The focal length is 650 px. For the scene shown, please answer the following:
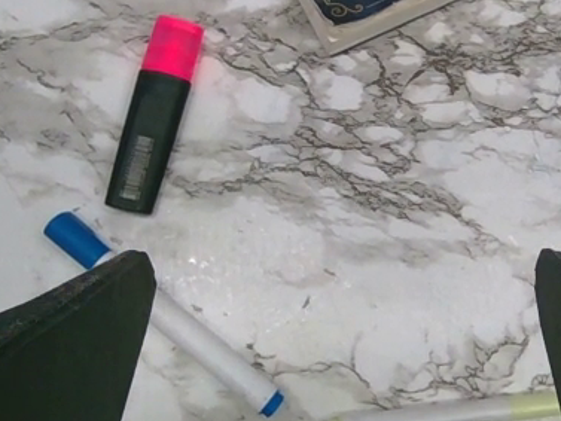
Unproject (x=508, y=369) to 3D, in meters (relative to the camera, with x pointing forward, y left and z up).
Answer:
(0.332, -0.121, -0.085)

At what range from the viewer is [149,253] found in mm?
344

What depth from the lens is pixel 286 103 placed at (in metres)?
0.358

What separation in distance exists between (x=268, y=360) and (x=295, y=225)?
0.232ft

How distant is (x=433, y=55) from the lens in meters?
0.363

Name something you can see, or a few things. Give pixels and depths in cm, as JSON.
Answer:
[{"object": "blue-capped pen", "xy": [210, 353], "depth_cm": 32.6}, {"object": "pale yellow pen", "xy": [442, 418], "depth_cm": 32.0}, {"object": "pink-capped marker", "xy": [152, 116], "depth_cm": 34.1}]

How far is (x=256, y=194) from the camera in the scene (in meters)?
0.349

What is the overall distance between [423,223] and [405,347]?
0.218 feet

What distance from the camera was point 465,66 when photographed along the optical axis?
0.362m

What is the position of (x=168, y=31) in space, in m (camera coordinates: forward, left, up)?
(0.348, 0.058, 0.095)

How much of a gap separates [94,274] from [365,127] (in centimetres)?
24.5

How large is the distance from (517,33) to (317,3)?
12.4cm

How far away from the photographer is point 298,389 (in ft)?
1.089

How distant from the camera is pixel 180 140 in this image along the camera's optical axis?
0.354 metres

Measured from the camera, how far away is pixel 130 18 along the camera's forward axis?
0.366 m
